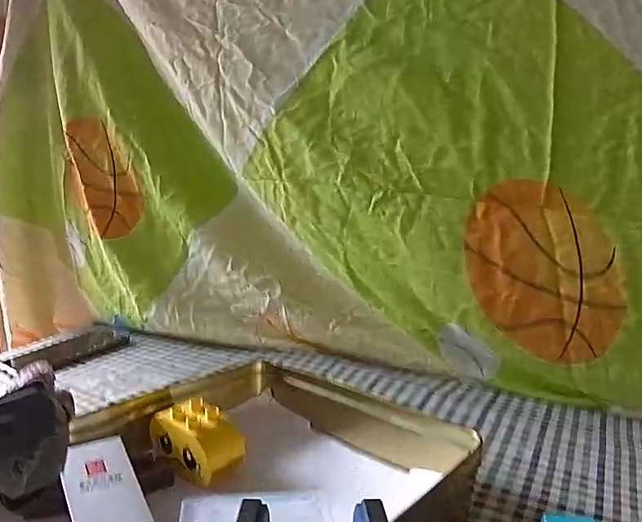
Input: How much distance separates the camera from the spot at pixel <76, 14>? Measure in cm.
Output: 58.3
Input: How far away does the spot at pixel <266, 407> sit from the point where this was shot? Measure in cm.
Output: 38.4
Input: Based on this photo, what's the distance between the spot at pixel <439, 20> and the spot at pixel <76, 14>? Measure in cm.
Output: 48.1
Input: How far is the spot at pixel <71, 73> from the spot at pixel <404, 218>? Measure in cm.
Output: 48.3
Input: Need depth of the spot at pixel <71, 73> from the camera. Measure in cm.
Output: 59.1
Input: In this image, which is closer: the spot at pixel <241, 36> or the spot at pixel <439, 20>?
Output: spot at pixel <439, 20>
